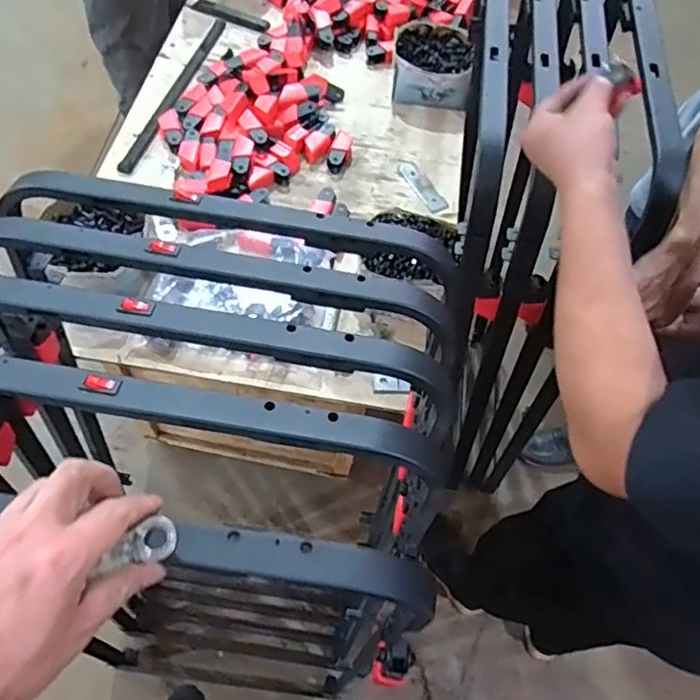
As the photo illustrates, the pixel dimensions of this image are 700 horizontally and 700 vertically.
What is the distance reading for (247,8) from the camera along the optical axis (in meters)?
1.265

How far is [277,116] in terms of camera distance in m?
1.036

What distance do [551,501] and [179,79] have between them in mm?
988

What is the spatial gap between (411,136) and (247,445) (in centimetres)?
83.0

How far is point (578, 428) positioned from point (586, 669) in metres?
1.148

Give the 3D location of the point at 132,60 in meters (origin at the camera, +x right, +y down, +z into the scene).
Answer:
(-0.658, -0.874, 1.781)

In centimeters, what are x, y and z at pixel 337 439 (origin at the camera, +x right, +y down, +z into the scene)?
(-1.0, 7.0, 46.2)

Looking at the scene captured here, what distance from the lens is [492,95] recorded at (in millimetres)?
690

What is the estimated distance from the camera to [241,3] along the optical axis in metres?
1.270

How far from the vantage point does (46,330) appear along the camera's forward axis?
0.708 m

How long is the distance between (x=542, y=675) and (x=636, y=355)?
1.163 metres

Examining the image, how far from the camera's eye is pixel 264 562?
40.5 centimetres

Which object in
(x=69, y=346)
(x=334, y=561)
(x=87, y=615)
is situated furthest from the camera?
(x=69, y=346)

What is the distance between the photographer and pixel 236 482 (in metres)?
1.559

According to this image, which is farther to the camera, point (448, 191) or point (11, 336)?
point (448, 191)

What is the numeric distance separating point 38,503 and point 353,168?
2.706ft

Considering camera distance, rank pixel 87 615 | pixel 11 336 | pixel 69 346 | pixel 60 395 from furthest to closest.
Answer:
1. pixel 69 346
2. pixel 11 336
3. pixel 60 395
4. pixel 87 615

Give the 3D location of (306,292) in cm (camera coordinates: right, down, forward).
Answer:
(-4.0, -5.3, 54.3)

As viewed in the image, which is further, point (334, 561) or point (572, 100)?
point (572, 100)

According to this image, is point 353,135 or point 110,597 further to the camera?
point 353,135

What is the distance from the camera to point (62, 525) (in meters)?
0.356

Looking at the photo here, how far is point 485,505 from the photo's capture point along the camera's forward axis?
1.505 meters

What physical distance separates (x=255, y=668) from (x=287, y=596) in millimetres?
165
